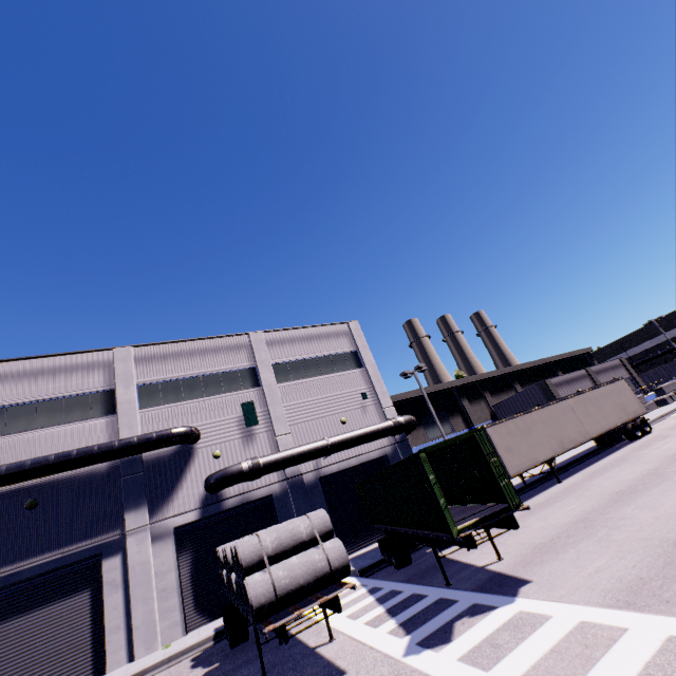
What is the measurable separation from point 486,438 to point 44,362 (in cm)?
2218

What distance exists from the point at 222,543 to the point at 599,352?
7271 cm

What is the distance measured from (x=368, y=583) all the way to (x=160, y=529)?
1043 cm

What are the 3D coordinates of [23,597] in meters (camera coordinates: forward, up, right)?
(14.09, -10.81, -13.10)

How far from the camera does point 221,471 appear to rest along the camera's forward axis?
17.8m

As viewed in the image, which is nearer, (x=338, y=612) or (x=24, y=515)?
(x=338, y=612)

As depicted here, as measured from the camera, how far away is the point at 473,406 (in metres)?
41.1

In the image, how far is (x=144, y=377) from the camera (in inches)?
784

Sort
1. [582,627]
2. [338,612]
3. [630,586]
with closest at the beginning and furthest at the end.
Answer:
1. [582,627]
2. [630,586]
3. [338,612]

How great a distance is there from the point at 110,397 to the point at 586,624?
70.4ft

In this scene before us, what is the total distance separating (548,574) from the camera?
26.9ft

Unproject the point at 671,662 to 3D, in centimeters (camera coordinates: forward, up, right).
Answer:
(440, -423, 434)

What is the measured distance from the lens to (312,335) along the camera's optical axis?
25703 millimetres

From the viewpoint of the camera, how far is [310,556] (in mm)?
7895

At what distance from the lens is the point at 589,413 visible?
21.8 meters

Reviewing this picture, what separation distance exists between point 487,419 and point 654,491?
30.9m

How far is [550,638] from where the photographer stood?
5.80 metres

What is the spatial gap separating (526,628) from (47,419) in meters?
21.5

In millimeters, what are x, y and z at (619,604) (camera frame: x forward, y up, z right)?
(6000, -4734, 4997)

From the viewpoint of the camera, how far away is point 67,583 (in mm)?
14734

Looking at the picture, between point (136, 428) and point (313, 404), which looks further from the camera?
point (313, 404)

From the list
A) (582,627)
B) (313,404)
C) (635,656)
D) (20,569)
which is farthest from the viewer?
(313,404)
